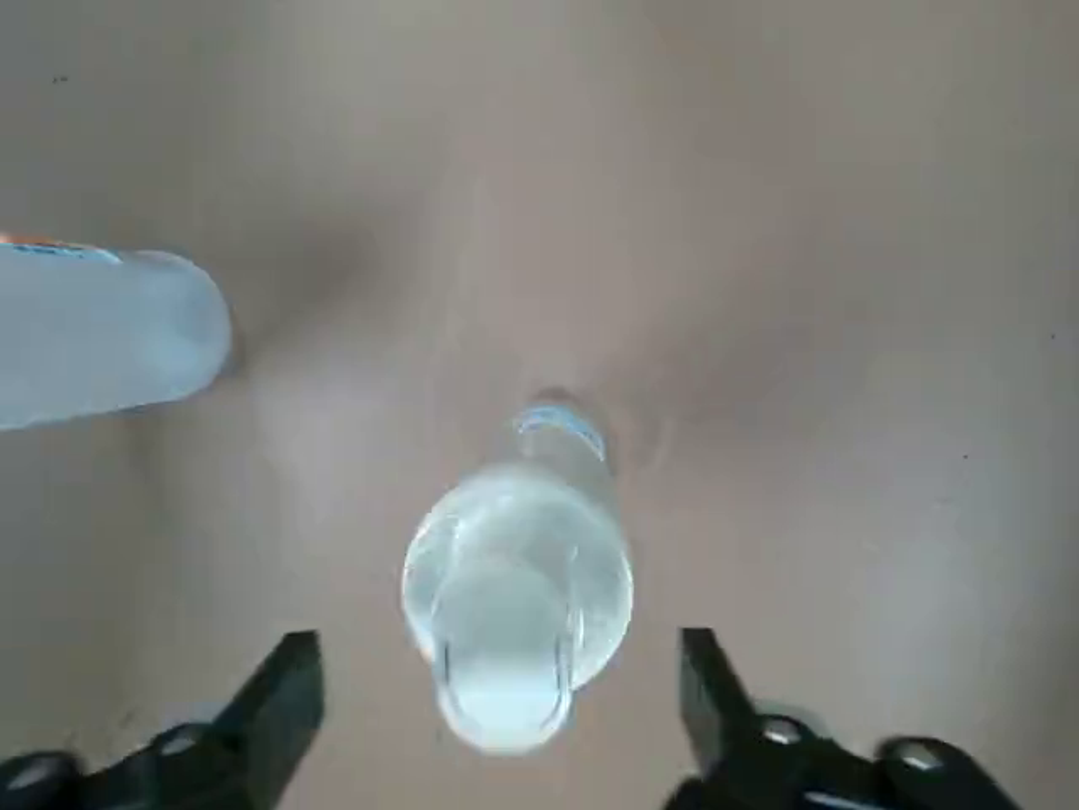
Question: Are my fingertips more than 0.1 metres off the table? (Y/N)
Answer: Y

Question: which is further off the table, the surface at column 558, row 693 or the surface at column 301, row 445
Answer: The surface at column 558, row 693 is higher.

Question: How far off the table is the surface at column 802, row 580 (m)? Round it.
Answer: Its height is 0.00 metres.

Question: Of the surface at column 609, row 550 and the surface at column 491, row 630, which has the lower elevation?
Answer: It's the surface at column 609, row 550.

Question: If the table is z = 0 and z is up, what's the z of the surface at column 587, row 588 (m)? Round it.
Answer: Its height is 0.19 metres.

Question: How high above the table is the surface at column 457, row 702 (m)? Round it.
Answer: It's 0.24 metres up.

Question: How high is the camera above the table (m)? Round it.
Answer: The camera is at 0.38 metres.

